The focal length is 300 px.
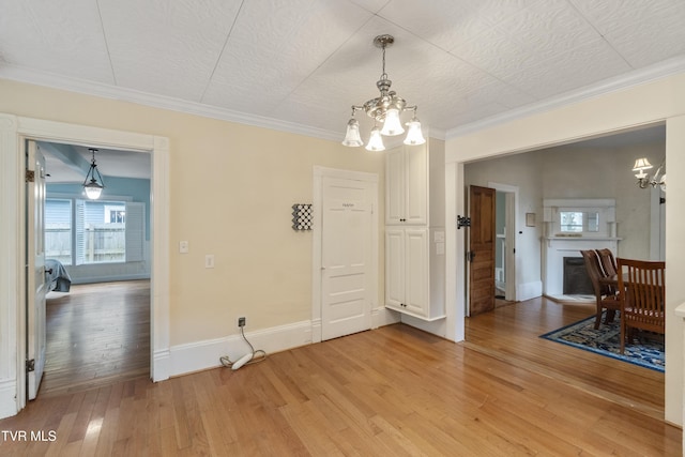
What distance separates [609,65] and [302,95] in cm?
230

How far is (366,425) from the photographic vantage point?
6.87 feet

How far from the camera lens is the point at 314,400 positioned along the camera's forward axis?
238cm

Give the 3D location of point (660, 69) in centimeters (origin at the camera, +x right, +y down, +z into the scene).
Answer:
(222, -111, 210)

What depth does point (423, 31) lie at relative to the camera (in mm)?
1747

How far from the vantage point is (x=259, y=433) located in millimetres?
2010

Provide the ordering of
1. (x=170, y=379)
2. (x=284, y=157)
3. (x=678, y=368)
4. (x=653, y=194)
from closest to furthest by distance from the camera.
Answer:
1. (x=678, y=368)
2. (x=170, y=379)
3. (x=284, y=157)
4. (x=653, y=194)

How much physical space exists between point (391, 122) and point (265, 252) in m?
2.03

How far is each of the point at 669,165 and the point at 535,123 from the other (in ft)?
3.28

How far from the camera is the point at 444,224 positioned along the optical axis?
366cm

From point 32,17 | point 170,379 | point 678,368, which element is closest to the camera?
point 32,17

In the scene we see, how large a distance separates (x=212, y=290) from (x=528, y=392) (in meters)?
2.95

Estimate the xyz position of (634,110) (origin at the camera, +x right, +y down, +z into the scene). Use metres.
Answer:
(2.18, -0.88, 2.25)

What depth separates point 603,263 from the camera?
4117mm

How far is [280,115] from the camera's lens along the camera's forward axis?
10.1ft

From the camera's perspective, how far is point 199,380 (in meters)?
2.71

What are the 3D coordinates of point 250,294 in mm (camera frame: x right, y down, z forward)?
(-961, 697, 3158)

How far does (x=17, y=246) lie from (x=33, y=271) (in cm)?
27

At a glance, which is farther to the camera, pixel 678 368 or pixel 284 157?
pixel 284 157

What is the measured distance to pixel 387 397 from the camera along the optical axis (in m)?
2.43

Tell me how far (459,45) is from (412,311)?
2.85 metres

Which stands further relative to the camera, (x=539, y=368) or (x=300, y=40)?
(x=539, y=368)
